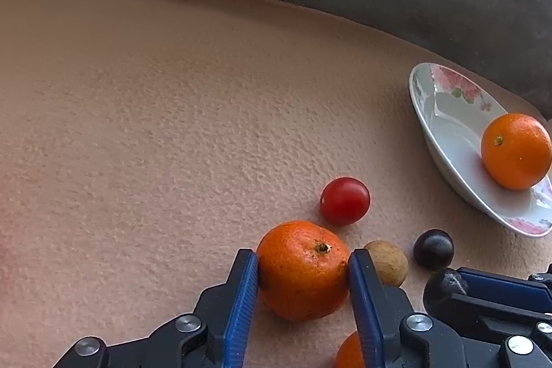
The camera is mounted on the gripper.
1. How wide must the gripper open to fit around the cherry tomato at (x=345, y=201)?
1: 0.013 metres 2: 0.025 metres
2
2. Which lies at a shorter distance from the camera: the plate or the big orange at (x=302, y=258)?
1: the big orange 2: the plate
1
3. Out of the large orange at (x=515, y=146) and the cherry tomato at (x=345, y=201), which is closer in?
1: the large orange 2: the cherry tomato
2
